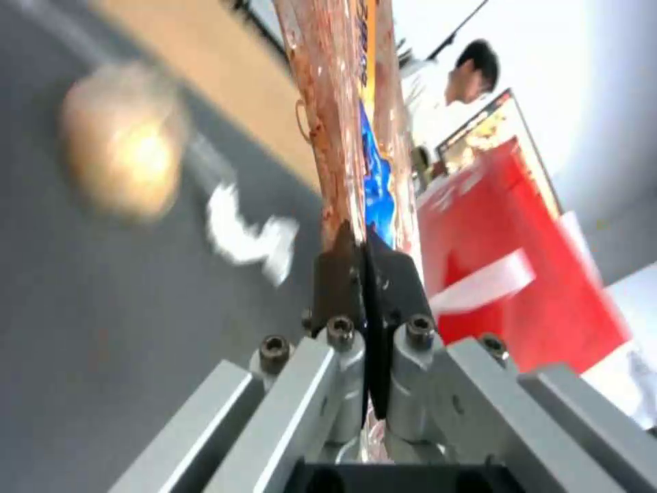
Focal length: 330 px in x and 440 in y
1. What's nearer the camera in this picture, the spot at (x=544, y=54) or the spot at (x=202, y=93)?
the spot at (x=202, y=93)
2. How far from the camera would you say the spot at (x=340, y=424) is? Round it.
0.10 m
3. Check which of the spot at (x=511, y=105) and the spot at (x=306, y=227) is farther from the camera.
the spot at (x=511, y=105)
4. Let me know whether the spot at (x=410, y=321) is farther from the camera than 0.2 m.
no
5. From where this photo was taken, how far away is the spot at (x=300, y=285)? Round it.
0.44 m
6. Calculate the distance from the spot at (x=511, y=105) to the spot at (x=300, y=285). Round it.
1.42 m
